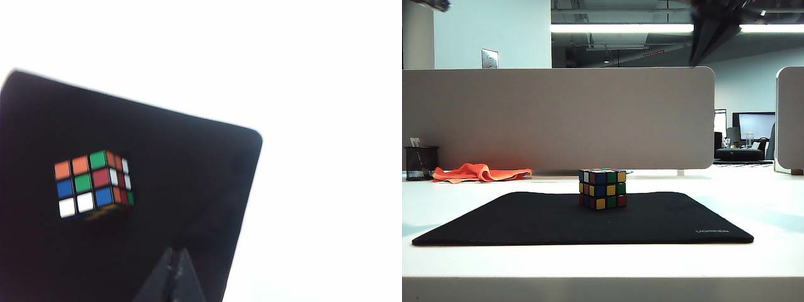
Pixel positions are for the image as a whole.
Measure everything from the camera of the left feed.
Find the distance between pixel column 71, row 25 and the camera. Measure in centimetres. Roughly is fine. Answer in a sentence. From where the picture was taken, pixel column 71, row 25 is about 41 cm away.
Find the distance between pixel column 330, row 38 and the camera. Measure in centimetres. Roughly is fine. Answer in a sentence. The z-distance from the camera to pixel column 330, row 38 is 36 cm.
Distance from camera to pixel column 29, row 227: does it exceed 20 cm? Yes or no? yes
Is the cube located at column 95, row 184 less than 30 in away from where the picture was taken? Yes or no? yes
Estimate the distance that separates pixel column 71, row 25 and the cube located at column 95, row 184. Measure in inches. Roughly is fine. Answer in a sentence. The distance separating pixel column 71, row 25 and the cube located at column 95, row 184 is roughly 10 in.
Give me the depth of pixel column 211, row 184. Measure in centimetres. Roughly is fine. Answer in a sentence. The camera is separated from pixel column 211, row 184 by 33 cm.
